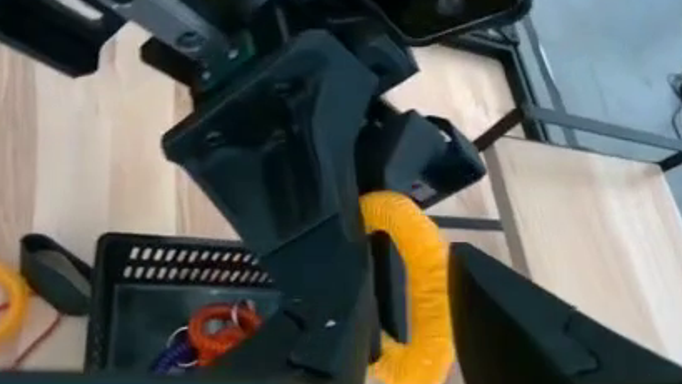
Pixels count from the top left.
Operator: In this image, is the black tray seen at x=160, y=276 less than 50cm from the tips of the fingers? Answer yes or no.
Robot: Yes
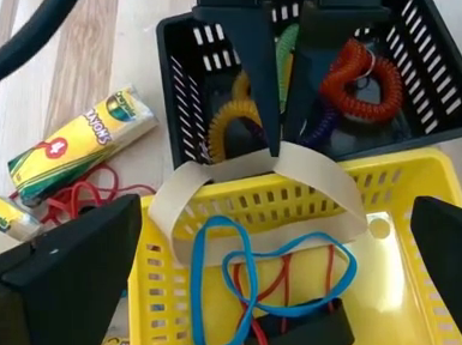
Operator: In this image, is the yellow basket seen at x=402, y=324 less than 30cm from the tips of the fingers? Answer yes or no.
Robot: Yes
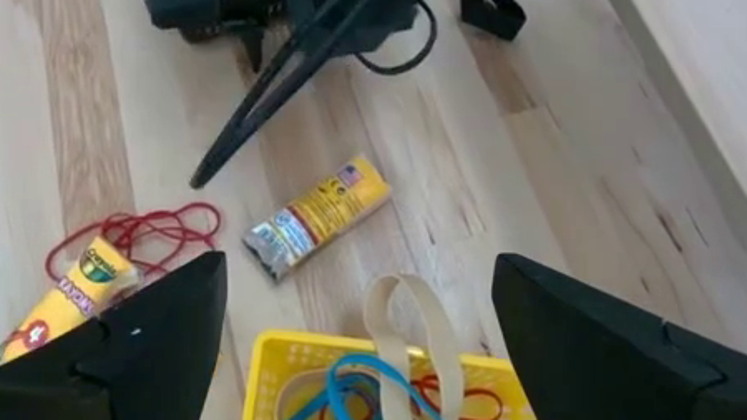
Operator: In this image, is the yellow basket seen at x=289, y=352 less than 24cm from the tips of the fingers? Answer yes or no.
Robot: Yes
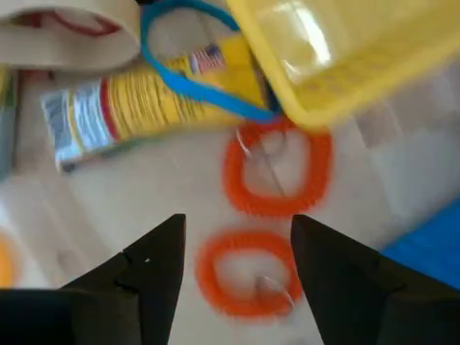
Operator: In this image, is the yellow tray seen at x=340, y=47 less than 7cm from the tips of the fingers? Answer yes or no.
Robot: No
